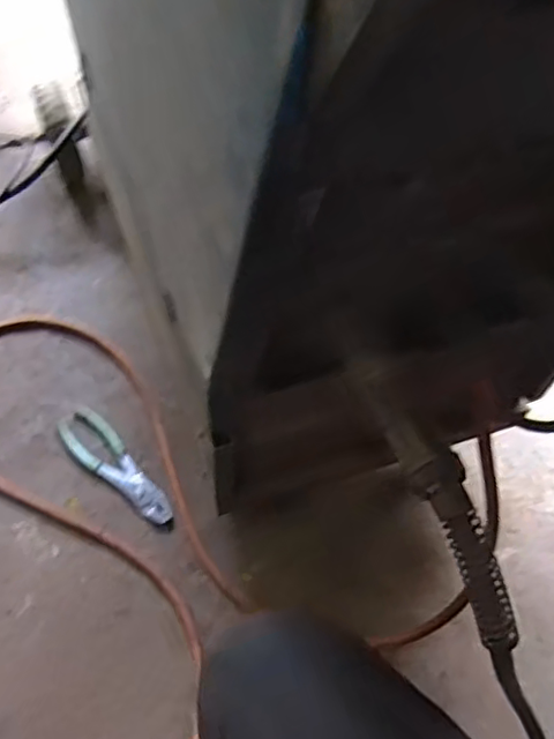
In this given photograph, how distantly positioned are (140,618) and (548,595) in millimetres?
479

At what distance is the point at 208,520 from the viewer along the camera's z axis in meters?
0.823

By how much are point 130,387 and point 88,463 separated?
4.74 inches

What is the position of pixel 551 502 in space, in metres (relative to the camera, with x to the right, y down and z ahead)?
(0.339, 0.167, 0.868)

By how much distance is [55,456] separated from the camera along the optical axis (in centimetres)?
86.1

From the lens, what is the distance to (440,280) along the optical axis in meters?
0.528

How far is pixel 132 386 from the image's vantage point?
914 millimetres

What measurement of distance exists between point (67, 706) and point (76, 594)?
0.123 metres

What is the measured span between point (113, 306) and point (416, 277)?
23.02 inches

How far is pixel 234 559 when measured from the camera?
0.805 m

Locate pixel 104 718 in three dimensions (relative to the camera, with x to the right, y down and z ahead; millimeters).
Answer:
(-188, 382, 709)

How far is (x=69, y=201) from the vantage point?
3.514 feet

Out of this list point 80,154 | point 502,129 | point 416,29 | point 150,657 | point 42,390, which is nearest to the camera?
point 416,29

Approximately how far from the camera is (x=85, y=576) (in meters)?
0.786

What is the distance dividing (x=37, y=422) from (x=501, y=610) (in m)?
0.634

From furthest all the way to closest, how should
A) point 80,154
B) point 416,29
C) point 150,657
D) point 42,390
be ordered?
point 80,154 > point 42,390 > point 150,657 > point 416,29

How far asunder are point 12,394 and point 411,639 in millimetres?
597

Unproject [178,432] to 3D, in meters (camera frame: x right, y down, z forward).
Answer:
(-0.128, 0.082, 0.871)

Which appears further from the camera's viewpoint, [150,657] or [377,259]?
[150,657]

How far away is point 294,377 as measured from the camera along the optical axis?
1.825 ft

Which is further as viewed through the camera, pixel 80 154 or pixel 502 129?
pixel 80 154

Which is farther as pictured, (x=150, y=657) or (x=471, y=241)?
(x=150, y=657)

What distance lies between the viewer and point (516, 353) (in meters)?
0.557
